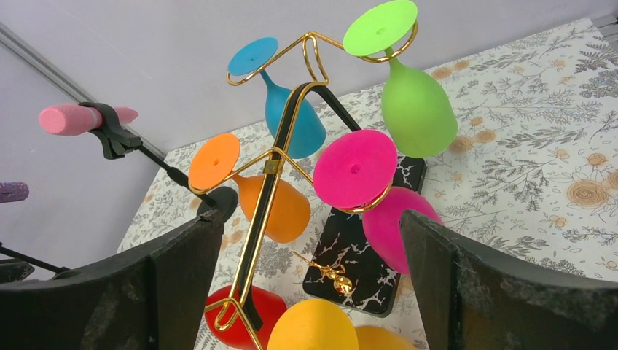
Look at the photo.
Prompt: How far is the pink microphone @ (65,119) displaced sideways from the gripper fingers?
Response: 32.6 cm left

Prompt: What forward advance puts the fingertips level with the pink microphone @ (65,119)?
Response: 24.2 cm

